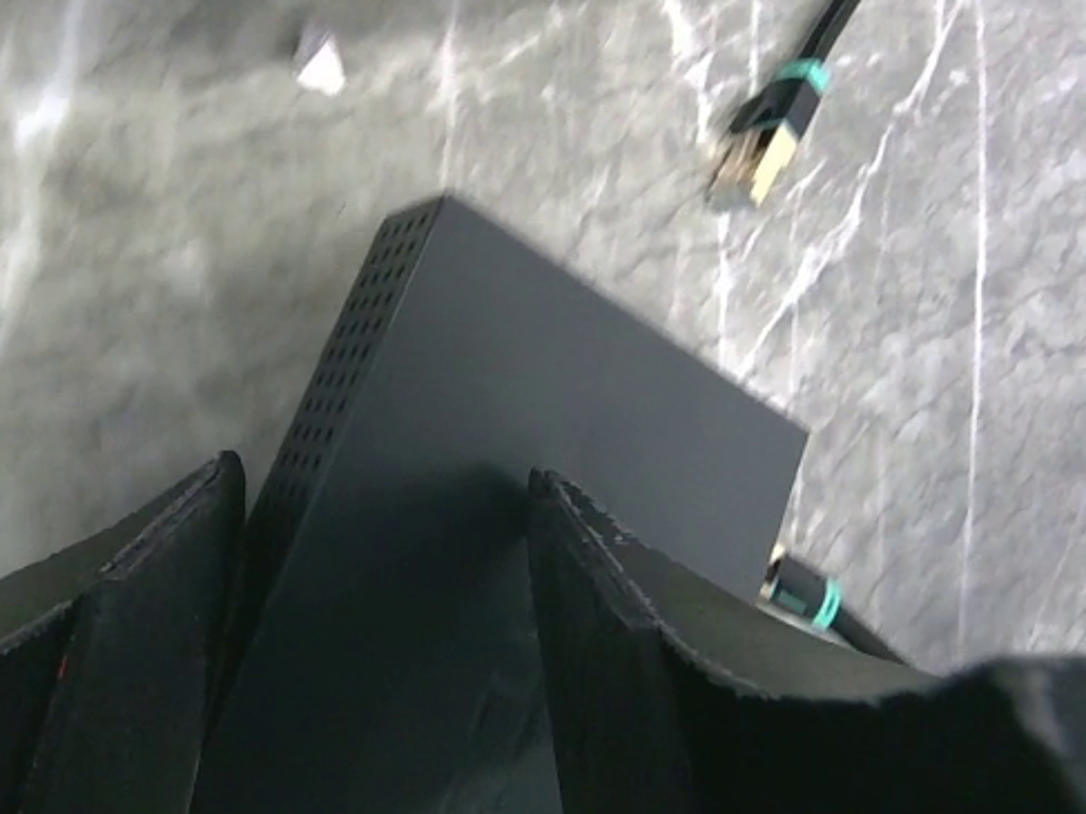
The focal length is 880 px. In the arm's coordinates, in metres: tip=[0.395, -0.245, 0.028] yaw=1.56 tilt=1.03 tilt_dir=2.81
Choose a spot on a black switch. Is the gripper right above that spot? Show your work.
Black switch: pixel (531, 398)
Where the gripper would land: (381, 484)
Error right in the image ≈ 0.024 m
Error up in the image ≈ 0.015 m
Image right, in the arm's axes = (cos(yaw), sin(yaw)) = (cos(1.56), sin(1.56)) = (0.011, 1.000)
Image up, in the arm's axes = (-sin(yaw), cos(yaw)) = (-1.000, 0.011)
Move = error right * image right + error up * image up = 0.024 * (0.011, 1.000) + 0.015 * (-1.000, 0.011) = (-0.015, 0.024) m
Goal = tip + move = (0.395, -0.245) + (-0.015, 0.024) = (0.380, -0.221) m
Distance to move = sqrt((-0.015)^2 + 0.024^2) = 0.028 m
Lined up (within 0.02 m)? 0.028 >= 0.02, so no
